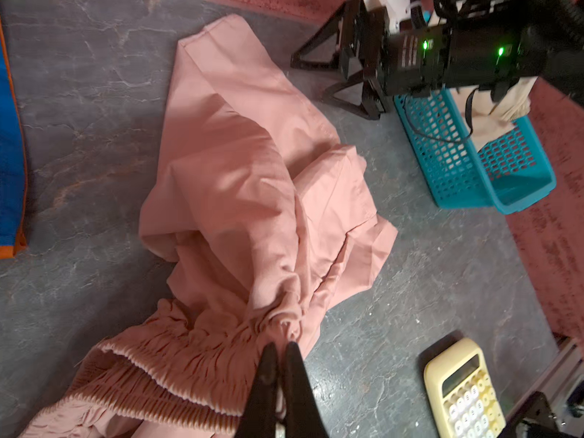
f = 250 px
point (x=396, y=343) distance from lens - 0.37 m.
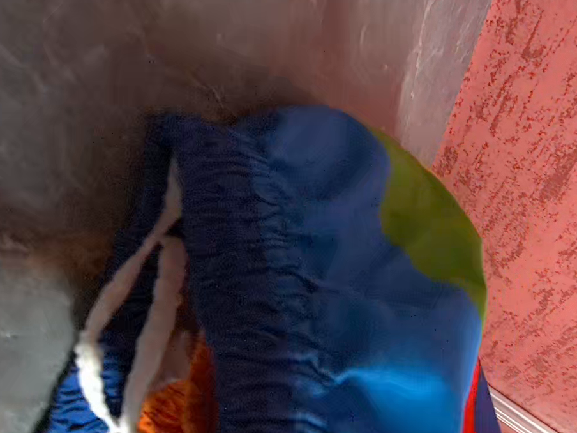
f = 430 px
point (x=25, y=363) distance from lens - 0.12 m.
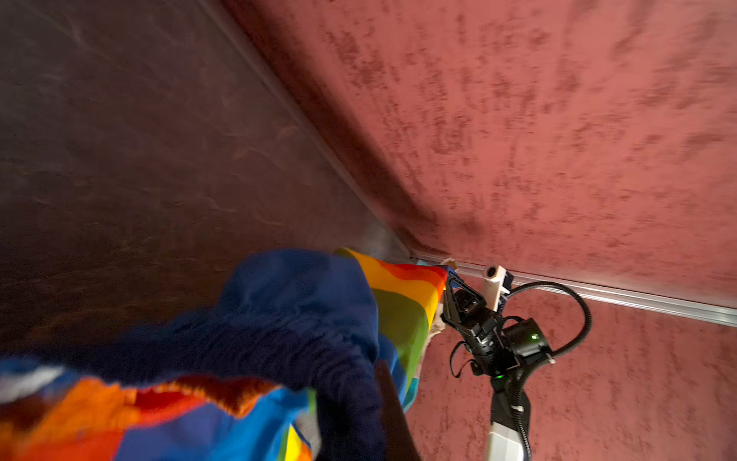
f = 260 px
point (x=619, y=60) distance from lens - 0.21 m.
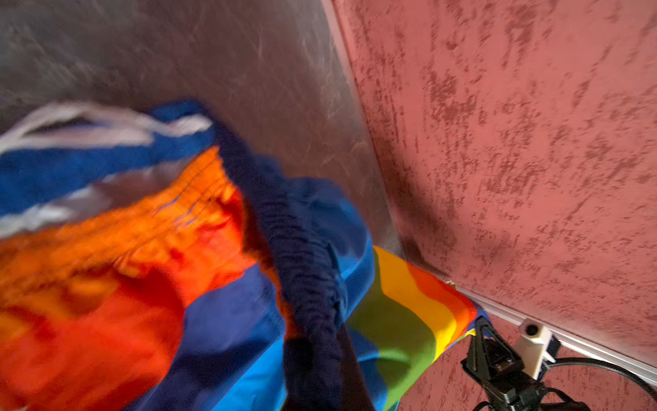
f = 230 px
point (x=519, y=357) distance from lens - 0.36 m.
